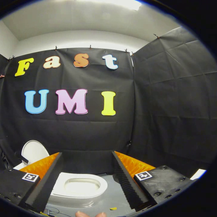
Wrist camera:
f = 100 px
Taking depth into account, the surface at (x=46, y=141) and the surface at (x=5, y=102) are 88.8 centimeters apart.
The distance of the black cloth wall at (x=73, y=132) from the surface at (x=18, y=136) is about 77.2 centimeters.
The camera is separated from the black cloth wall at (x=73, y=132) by 99.6 centimeters.
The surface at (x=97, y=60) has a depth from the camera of 112.0 centimeters.
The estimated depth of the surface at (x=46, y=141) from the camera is 90.6 centimeters.
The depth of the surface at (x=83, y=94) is 104.8 centimeters.
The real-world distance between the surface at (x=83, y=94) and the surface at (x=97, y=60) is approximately 55.5 centimeters.
